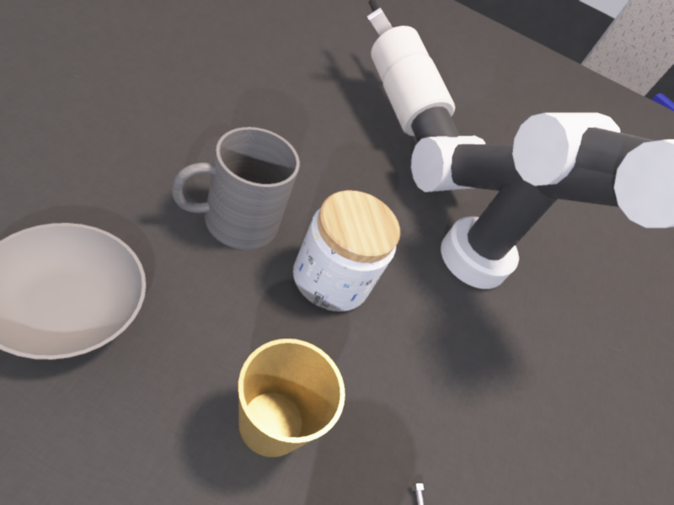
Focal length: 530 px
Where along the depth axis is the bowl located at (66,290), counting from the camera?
About 0.461 m.

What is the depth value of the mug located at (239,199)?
About 0.493 m.

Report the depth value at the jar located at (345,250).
About 0.463 m.

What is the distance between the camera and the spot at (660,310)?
About 0.691 m.

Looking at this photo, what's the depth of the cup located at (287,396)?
About 0.462 m.

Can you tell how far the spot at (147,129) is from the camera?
About 0.610 m.

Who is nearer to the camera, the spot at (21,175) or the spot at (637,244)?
The spot at (21,175).

